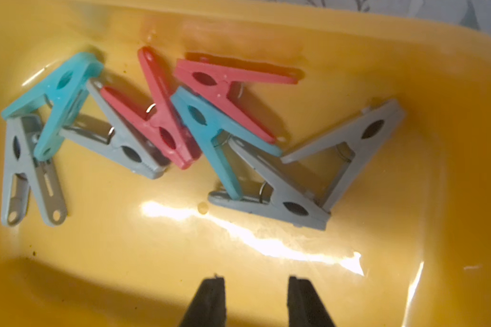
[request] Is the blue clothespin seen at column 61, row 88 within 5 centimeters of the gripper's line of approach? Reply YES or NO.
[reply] NO
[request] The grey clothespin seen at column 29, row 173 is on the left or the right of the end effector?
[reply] left
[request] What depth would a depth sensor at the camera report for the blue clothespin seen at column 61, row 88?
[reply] 15.6 centimeters
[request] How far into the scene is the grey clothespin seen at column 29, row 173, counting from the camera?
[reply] 16.1 centimeters
